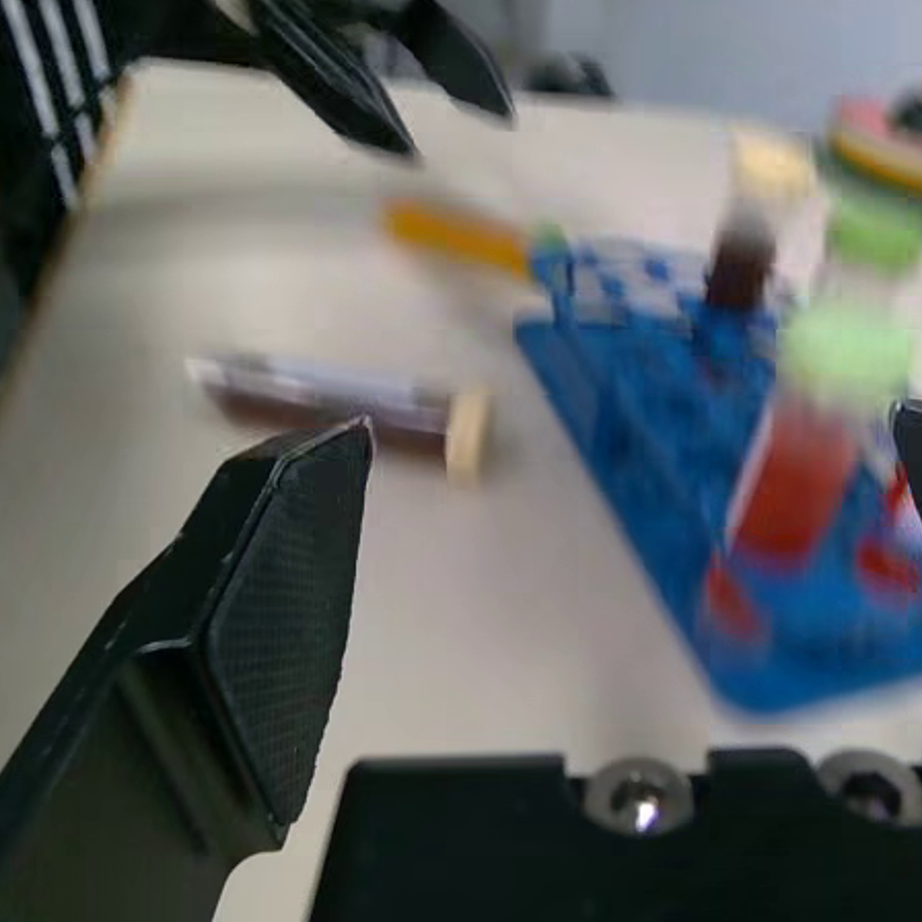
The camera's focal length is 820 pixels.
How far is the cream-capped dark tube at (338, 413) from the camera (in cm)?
31.1
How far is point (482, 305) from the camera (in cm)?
42.7
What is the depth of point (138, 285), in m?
0.391
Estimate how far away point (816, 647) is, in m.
0.269
